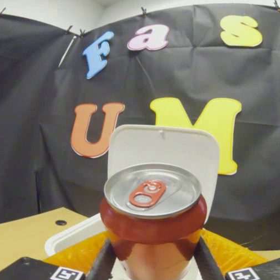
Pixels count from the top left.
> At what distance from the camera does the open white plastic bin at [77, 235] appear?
Around 22.7 centimetres.
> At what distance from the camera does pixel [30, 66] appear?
Around 96.2 centimetres.
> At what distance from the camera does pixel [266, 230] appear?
Around 44.0 centimetres.
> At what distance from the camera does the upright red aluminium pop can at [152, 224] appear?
Around 8.0 centimetres.
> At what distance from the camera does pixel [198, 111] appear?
Around 62.8 centimetres.
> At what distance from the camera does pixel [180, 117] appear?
Around 65.9 centimetres.
